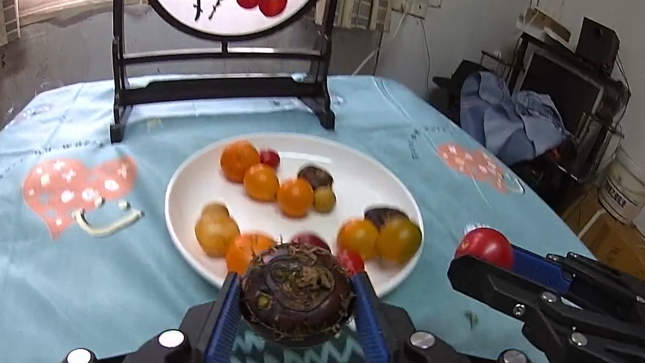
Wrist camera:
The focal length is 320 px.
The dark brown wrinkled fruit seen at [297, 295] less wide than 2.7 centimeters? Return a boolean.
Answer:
False
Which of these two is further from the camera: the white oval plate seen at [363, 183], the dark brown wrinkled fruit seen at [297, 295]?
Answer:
The white oval plate.
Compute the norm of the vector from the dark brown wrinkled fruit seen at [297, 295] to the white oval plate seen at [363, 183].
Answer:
About 29.5 centimeters.
